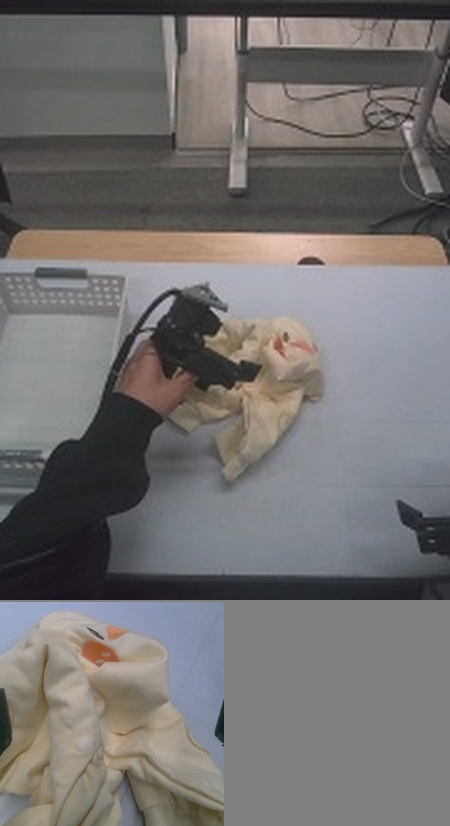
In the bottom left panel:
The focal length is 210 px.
distance from camera to the cloth near 98,738 - 133 mm.
the snap button near 83,742 camera range - 126 mm.
camera range to the spot at pixel 59,680 - 133 mm.
